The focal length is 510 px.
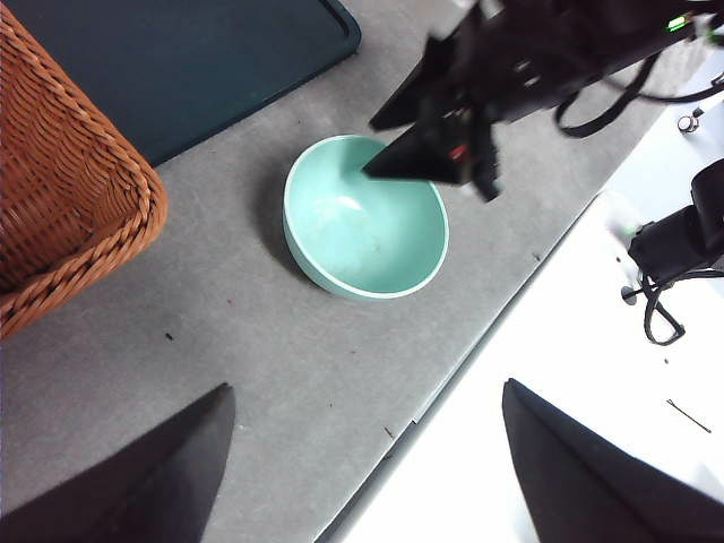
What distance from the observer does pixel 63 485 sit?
79 mm

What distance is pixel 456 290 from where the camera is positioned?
423mm

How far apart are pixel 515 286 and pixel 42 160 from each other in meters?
0.360

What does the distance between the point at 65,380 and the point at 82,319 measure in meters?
0.036

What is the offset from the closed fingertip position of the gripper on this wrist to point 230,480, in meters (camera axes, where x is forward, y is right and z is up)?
(0.183, -0.084, -0.094)

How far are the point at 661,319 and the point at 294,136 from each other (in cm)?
39.2

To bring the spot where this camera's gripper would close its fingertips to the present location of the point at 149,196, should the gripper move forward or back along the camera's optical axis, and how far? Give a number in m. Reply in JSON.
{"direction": "forward", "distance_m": 0.156}

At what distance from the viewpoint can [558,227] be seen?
1.630 ft

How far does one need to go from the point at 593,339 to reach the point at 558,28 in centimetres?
28.8

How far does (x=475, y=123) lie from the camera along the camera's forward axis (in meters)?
0.318

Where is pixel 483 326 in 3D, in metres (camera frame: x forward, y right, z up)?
(0.421, 0.093, -0.044)

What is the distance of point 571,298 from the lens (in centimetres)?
47.1

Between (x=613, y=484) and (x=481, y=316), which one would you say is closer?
(x=613, y=484)

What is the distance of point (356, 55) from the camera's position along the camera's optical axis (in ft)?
1.529

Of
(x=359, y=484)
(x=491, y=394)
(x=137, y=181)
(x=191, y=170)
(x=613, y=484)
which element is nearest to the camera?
(x=613, y=484)

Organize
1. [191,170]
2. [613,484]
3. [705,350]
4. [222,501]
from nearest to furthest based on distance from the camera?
[613,484]
[222,501]
[191,170]
[705,350]

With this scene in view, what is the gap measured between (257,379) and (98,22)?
11.01 inches

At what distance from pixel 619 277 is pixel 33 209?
48.8cm

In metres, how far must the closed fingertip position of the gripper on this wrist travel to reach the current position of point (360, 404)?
0.240

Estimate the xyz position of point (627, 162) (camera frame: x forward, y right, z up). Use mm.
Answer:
(581, 288, 124)

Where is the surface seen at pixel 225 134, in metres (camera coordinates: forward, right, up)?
(0.384, -0.108, 0.103)

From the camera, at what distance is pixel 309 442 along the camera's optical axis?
0.332 m

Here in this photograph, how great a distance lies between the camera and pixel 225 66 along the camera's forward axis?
1.315 ft

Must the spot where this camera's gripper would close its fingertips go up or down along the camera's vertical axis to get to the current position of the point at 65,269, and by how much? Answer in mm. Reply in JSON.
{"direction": "up", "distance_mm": 31}

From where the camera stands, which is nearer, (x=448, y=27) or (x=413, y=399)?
(x=413, y=399)

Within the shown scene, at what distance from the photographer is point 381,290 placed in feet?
1.221

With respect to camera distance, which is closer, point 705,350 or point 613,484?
point 613,484
